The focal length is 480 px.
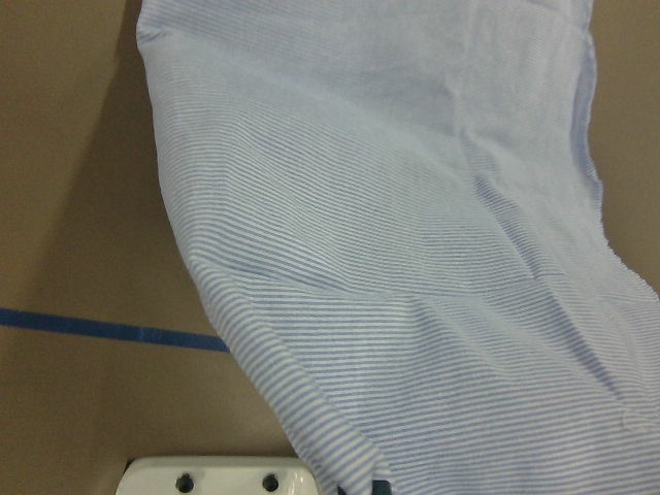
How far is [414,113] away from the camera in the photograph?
0.338 m

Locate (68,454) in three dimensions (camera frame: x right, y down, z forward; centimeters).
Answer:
(-15.8, 12.3, 28.9)

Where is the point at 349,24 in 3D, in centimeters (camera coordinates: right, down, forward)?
(1.2, -15.0, 31.8)

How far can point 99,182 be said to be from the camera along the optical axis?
286 mm

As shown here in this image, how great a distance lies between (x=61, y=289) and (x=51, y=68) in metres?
0.128

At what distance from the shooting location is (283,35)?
0.297 metres

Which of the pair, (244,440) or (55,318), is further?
(244,440)

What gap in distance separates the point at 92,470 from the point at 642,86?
56.7cm

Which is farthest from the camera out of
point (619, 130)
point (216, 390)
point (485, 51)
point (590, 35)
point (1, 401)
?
point (619, 130)

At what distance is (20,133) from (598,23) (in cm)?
47.0

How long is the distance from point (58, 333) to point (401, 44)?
289 millimetres

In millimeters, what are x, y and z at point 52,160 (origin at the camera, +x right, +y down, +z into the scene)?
(-162, -52, 279)

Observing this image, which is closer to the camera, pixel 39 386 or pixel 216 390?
pixel 39 386

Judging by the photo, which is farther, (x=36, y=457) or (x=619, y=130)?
(x=619, y=130)

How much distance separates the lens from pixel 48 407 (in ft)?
0.928

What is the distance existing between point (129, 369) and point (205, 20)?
0.709 feet

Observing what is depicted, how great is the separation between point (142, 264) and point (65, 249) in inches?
1.73

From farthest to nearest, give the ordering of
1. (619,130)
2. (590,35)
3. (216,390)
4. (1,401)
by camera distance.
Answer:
(619,130)
(590,35)
(216,390)
(1,401)

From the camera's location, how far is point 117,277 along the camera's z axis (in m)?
0.295

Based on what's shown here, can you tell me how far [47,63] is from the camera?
0.892 feet

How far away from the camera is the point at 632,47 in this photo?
457mm

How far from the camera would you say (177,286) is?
0.309 meters

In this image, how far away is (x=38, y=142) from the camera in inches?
10.86
